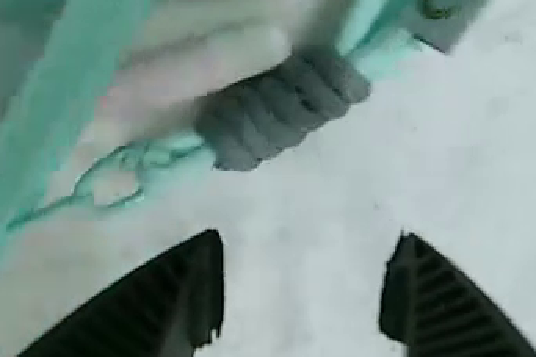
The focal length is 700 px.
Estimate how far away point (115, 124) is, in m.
0.182
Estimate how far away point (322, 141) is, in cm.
19.2
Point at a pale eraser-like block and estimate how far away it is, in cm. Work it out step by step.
Pixel: (170, 75)
Opposite edges: (182, 43), (200, 95)
Span in pixels = √((200 − 182)² + (95 − 43)²) = 55 px
True span ≈ 1.4 cm
Depth = focal length × true span / span in pixels = 700 × 1.4 / 55 = 17.8 cm
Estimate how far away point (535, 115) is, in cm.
19.5
